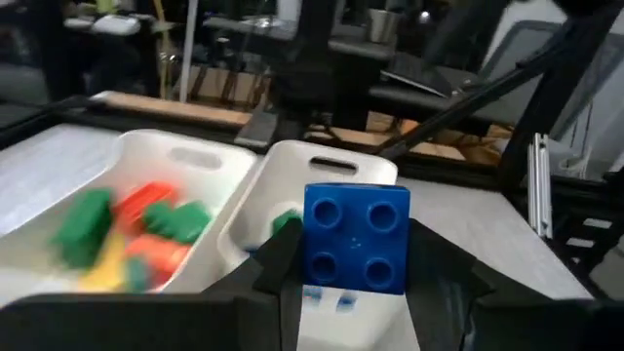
Q: Distance from camera: which is greater, the blue cube at x=356, y=237 or pixel x=57, y=151?
A: Pixel x=57, y=151.
Q: Distance from camera: which is greater, pixel x=229, y=183 or pixel x=598, y=269?
A: Pixel x=598, y=269.
Q: Distance from camera: which is greater, pixel x=48, y=109 or pixel x=278, y=250?
A: Pixel x=48, y=109.
